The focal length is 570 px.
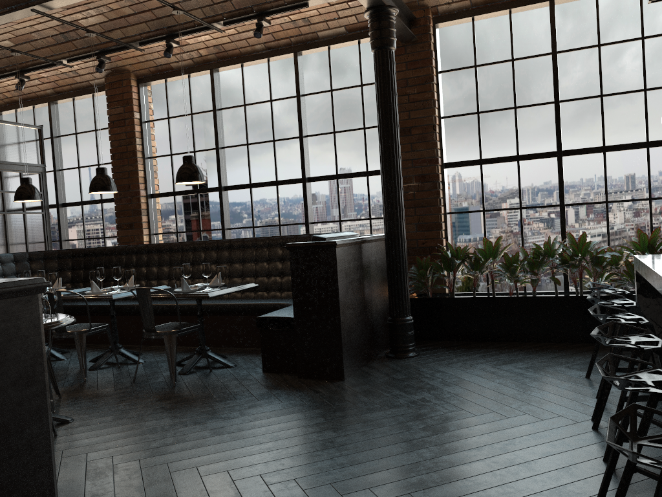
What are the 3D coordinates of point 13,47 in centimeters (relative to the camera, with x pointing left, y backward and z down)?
(376, -680, -238)

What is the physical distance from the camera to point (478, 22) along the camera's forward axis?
245 inches

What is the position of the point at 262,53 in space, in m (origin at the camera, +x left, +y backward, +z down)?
(0.86, -7.19, -2.44)

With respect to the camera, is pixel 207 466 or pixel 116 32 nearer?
pixel 207 466

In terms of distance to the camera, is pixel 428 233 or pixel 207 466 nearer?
pixel 207 466

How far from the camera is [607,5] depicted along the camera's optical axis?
18.8 feet

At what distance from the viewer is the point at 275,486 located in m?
2.85

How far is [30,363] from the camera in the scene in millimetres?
2046

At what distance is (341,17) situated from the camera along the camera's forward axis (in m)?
6.54

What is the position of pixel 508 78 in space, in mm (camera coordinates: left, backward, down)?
(-1903, -6148, -1820)

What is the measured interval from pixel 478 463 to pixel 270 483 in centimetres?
107

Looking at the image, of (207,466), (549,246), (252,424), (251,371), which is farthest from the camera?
(549,246)

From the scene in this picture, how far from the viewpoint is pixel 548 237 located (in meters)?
5.65

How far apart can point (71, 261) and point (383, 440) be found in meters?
6.03

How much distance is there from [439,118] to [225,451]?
4.41m

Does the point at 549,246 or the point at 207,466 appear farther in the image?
the point at 549,246

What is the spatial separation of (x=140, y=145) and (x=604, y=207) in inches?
234

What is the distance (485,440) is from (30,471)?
7.61 feet

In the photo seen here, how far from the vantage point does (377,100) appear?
17.7 ft

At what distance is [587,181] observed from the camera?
19.4 feet

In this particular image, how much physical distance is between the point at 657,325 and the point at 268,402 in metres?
2.95

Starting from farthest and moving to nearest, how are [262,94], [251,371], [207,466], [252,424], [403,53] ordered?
[262,94], [403,53], [251,371], [252,424], [207,466]

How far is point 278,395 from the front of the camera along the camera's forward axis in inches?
175
